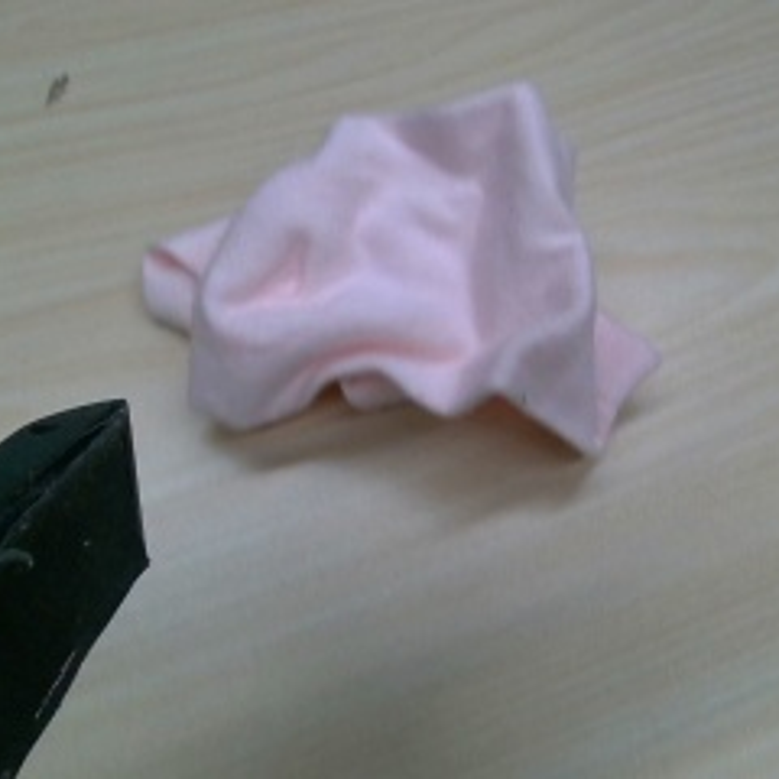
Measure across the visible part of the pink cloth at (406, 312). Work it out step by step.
True size ≈ 9.4 cm
Edge pixels: (194, 404), (582, 237)
Size in pixels = √((582 - 194)² + (404 - 237)²) = 422 px
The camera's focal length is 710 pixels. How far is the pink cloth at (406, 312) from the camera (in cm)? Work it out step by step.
Distance = focal length × true size / size in pixels = 710 × 9.4 / 422 = 15.8 cm
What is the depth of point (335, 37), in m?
0.25
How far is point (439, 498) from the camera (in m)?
0.16
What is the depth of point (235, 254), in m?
0.16
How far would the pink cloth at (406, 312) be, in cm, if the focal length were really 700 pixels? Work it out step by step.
Distance = focal length × true size / size in pixels = 700 × 9.4 / 422 = 15.6 cm
